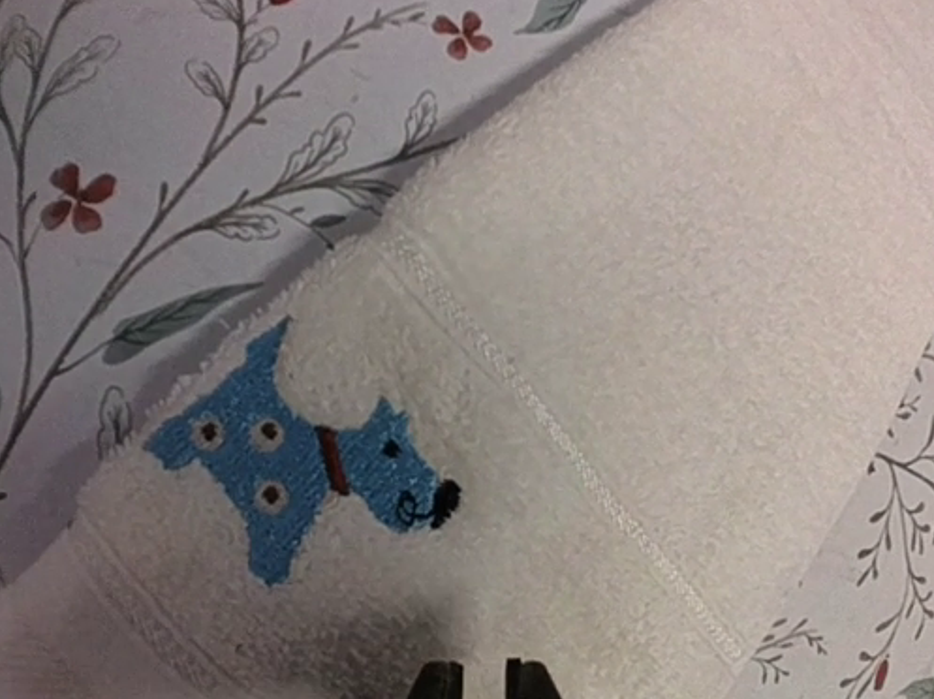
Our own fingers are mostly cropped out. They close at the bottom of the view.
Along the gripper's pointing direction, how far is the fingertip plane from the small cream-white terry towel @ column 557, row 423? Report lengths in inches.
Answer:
1.5 inches ahead.
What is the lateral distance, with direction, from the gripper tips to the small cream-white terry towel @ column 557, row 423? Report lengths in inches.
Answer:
Something like 0.5 inches to the right.
